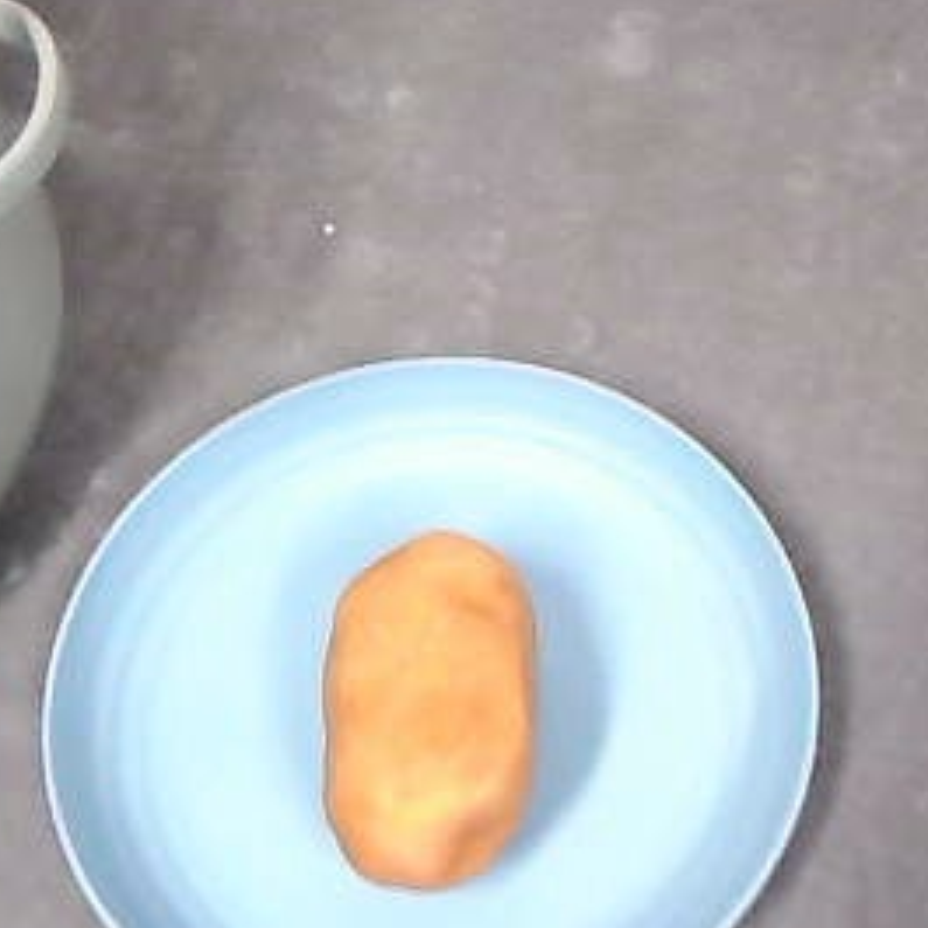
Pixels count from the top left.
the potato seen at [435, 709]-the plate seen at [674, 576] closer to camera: the potato
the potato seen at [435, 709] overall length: 87 millimetres
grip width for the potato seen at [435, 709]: 51 millimetres
